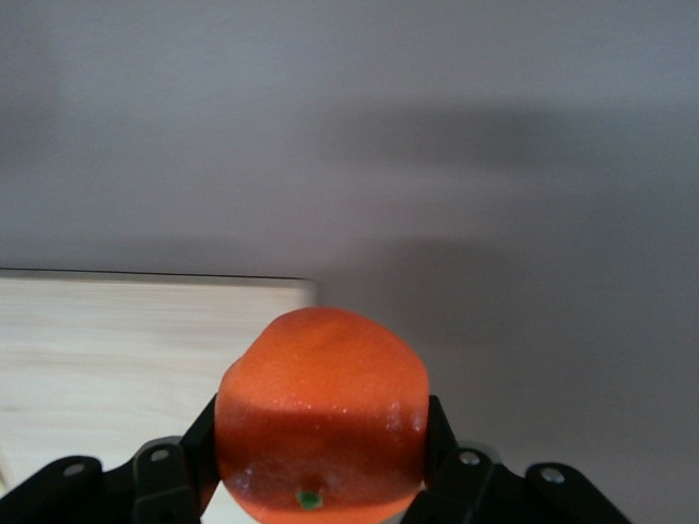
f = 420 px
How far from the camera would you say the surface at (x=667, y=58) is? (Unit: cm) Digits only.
23.1
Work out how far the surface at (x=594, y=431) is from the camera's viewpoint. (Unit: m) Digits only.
0.326
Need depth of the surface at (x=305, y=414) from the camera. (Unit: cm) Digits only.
12.1
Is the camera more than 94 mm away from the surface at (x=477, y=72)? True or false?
True.
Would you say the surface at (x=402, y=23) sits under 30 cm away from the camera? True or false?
True.
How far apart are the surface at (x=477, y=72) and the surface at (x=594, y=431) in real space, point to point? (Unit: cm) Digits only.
28.0
